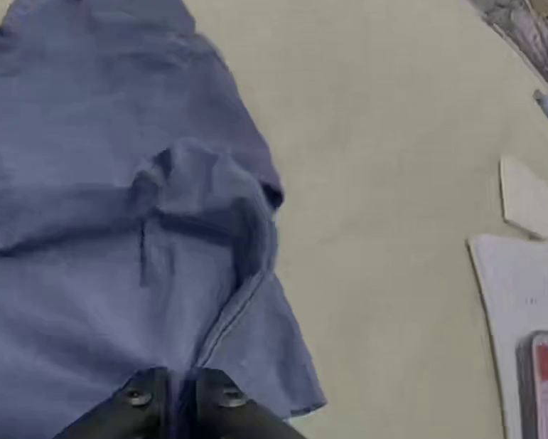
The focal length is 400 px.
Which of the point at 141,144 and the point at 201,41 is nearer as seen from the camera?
the point at 141,144

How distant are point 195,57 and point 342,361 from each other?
0.779 ft

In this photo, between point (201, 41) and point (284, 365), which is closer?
point (284, 365)

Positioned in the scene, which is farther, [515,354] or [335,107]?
[335,107]

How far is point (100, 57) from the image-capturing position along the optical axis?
0.27 meters

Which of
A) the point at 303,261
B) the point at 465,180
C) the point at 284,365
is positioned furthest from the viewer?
the point at 465,180

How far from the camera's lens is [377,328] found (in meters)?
0.22

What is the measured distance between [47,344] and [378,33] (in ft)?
1.64

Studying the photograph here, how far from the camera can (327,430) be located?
0.18 m

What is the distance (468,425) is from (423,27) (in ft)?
1.81

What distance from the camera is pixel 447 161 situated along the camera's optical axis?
0.34 m

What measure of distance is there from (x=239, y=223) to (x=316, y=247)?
52 mm

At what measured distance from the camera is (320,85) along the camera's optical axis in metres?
0.36

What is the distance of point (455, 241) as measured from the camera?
0.29 metres

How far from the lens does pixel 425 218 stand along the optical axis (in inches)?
11.41

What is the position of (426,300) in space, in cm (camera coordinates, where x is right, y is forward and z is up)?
(9.8, 24.7, -5.1)

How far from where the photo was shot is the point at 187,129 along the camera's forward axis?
0.829ft

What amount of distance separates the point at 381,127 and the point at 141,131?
0.679ft

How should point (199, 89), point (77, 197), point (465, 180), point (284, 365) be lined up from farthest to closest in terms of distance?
point (465, 180)
point (199, 89)
point (77, 197)
point (284, 365)

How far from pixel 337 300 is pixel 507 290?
0.483 feet

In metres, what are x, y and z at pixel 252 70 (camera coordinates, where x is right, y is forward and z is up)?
(-0.015, 0.339, 0.130)

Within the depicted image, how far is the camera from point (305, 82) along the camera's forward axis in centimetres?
35.1

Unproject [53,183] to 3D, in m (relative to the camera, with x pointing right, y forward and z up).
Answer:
(-0.123, 0.203, 0.020)
